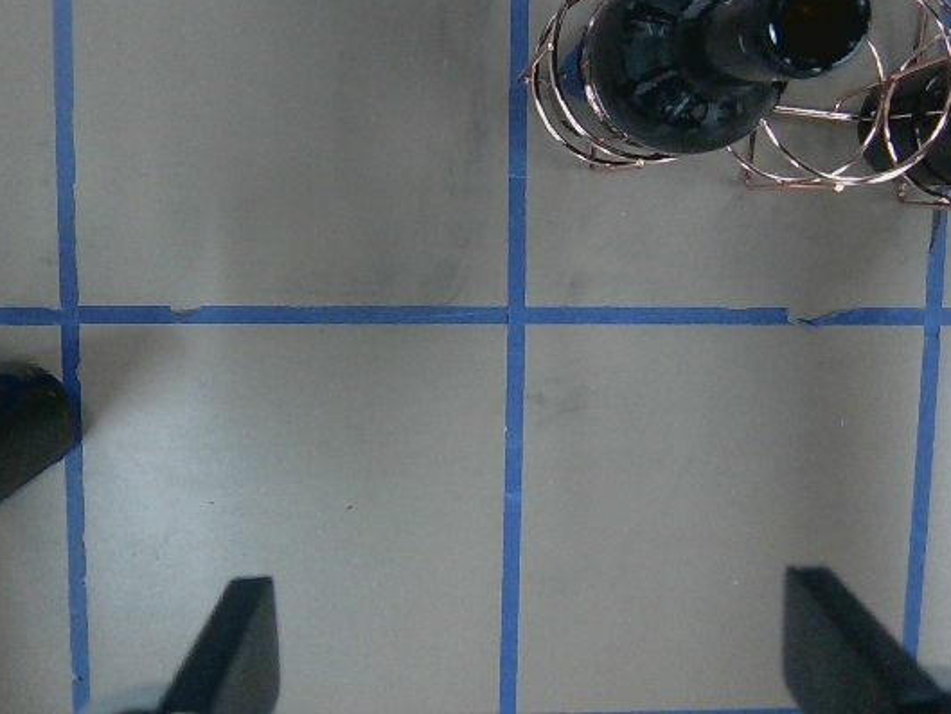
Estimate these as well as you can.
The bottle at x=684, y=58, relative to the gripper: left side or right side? right
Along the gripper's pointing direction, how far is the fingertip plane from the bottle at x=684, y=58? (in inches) 4.6
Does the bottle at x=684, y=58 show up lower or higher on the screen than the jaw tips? higher
